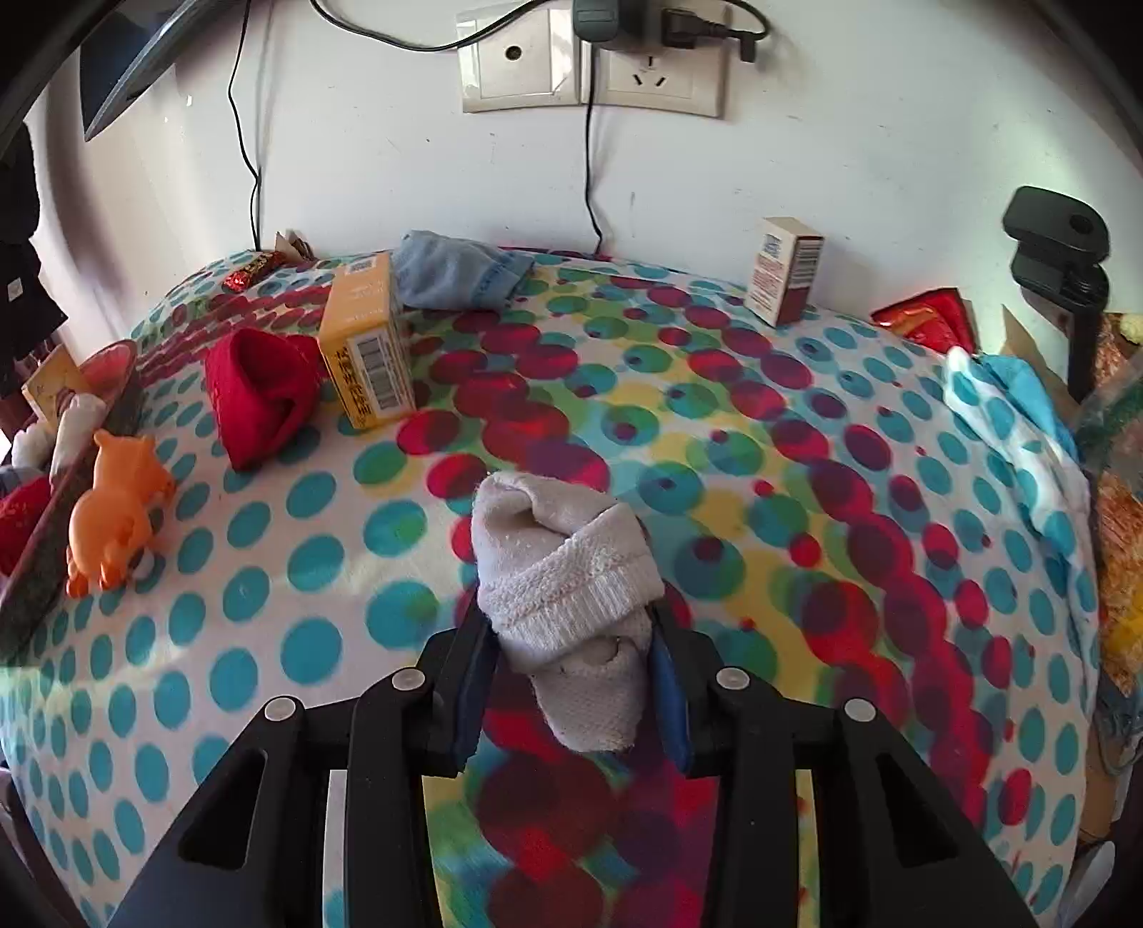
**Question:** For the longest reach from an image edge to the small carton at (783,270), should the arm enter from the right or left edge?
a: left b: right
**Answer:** a

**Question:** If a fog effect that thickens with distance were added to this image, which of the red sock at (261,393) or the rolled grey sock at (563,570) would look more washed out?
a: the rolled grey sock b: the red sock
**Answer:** b

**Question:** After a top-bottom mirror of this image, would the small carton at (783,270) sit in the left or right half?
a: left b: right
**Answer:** b

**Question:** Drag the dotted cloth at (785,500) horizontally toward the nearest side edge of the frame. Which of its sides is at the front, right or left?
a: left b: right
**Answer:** b

